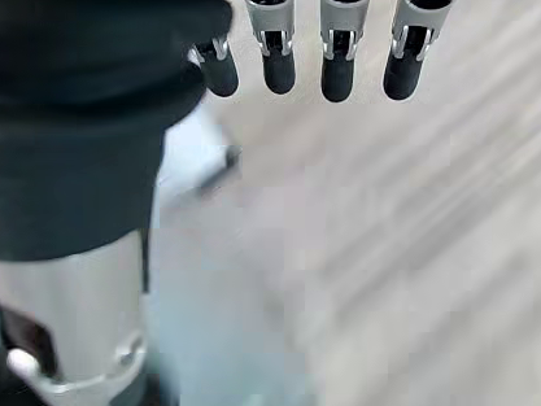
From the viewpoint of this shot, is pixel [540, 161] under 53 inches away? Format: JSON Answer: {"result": true}
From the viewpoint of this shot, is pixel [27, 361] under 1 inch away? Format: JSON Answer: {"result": false}
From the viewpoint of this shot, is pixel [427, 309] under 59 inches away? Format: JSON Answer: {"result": true}
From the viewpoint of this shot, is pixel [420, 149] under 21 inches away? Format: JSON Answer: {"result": false}
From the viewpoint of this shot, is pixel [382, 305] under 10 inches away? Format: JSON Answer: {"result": false}
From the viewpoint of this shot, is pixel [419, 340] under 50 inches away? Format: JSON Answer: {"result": true}
